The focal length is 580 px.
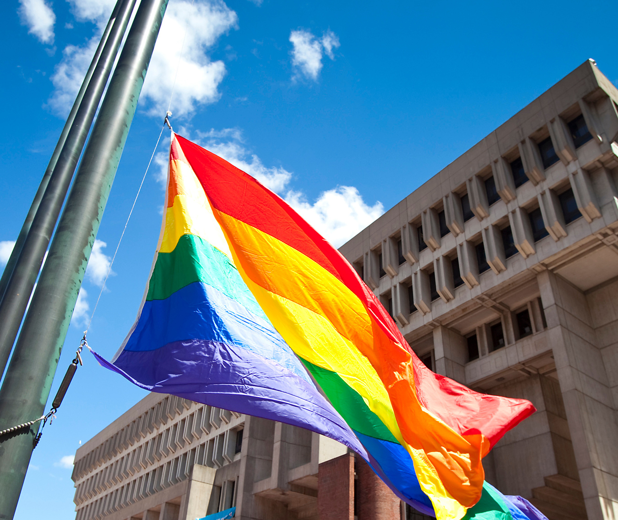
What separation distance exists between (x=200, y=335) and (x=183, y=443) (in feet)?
172

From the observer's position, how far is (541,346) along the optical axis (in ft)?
101

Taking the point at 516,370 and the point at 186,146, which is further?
the point at 516,370

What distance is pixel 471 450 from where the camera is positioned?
35.6 feet

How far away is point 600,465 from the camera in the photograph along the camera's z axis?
84.0 ft

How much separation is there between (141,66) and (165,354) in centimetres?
394

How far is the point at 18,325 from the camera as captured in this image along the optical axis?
20.1 feet

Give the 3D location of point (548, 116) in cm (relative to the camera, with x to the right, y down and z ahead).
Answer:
(1330, -794, 3241)

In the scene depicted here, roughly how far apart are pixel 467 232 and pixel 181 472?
37.1 metres

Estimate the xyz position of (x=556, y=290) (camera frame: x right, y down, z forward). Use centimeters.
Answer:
(1294, 158, 3055)

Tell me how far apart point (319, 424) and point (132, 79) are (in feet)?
17.5

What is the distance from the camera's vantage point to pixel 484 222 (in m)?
34.6

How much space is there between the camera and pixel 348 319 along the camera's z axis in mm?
11000

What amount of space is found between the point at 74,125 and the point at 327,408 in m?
5.53

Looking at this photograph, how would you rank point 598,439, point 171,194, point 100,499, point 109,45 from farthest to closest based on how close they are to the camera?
point 100,499 > point 598,439 > point 171,194 > point 109,45

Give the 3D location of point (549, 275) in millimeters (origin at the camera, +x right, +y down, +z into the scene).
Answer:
(12722, 832, 30844)

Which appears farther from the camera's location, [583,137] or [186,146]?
[583,137]

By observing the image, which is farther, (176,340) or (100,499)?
(100,499)

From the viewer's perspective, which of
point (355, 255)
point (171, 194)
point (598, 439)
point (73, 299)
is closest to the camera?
point (73, 299)

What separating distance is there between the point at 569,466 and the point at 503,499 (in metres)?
18.4

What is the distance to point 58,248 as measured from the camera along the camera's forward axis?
5.06 metres

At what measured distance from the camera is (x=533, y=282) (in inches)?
1265

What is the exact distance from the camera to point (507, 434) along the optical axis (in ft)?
103
